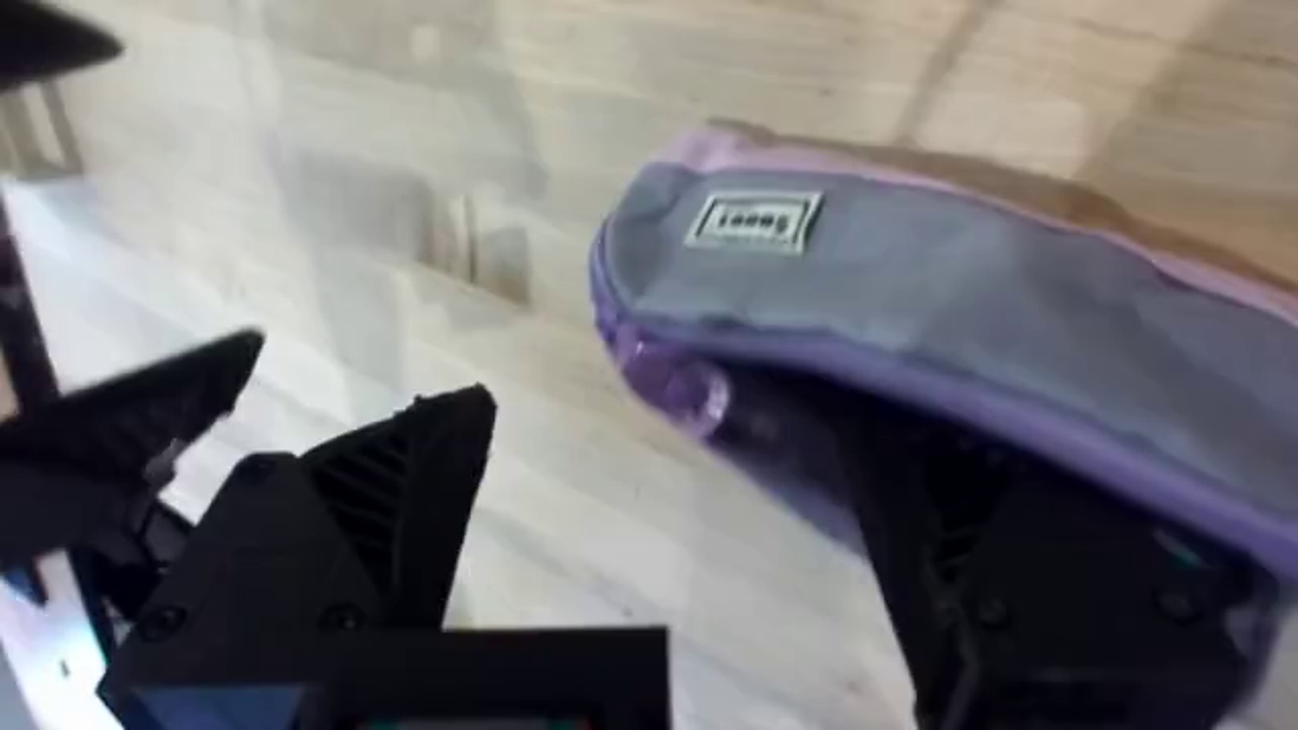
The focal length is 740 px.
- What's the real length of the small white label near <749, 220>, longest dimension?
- 3.9 centimeters
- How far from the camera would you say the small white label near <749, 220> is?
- 22.9 centimeters
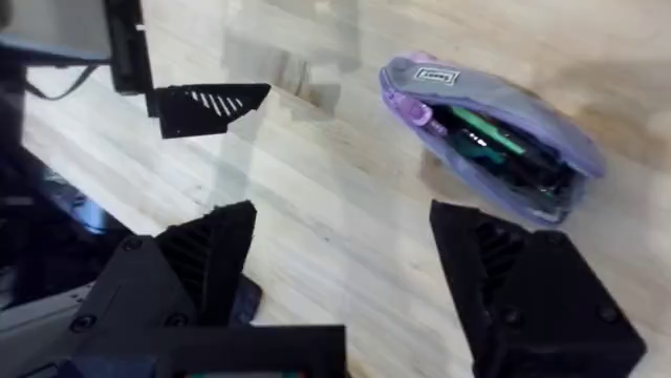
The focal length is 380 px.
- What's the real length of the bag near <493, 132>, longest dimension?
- 22.4 centimeters
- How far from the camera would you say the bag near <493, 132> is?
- 36.4 centimeters
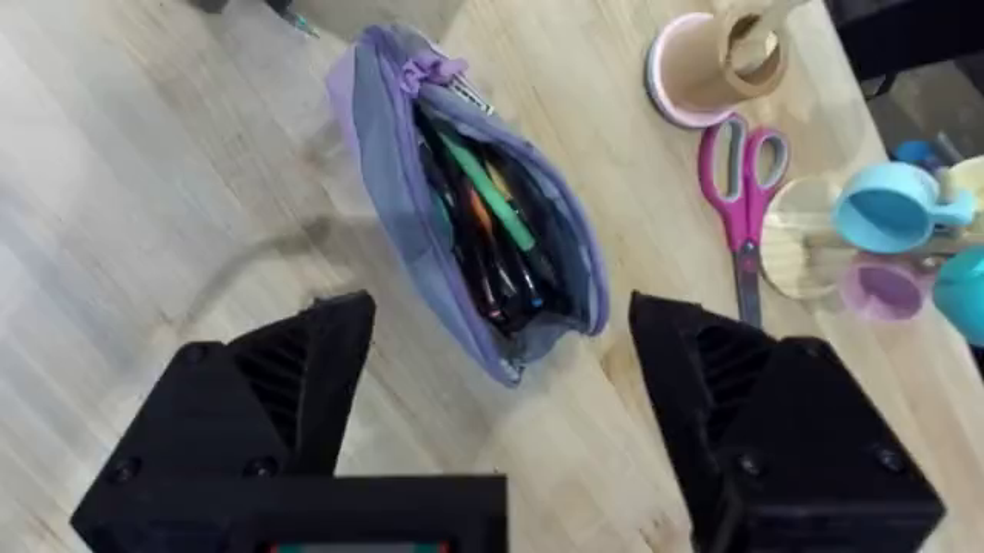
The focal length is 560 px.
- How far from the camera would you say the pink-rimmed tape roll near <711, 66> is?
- 35.4 centimeters
